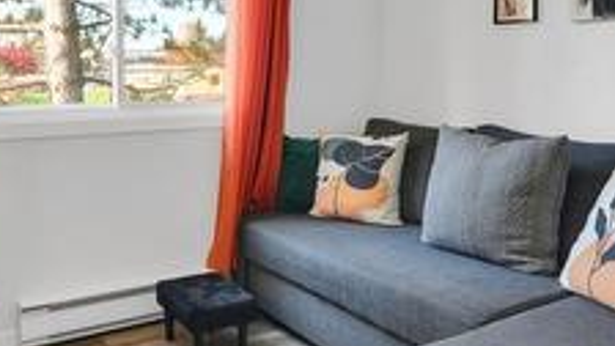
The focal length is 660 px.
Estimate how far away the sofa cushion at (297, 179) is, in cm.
319.5
